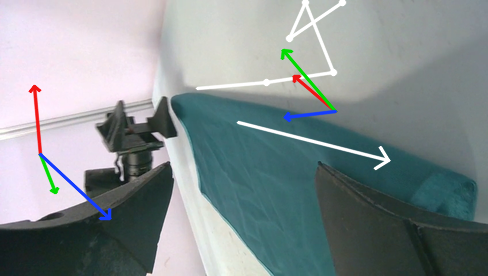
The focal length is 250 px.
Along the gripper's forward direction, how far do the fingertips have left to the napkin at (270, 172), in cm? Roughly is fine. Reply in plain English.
Close to 5 centimeters.
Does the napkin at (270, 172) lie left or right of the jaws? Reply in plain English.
My answer: right.
